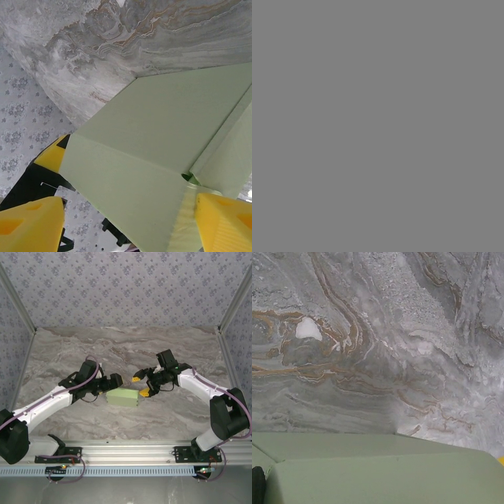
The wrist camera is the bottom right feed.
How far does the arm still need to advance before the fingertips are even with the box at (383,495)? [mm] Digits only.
5

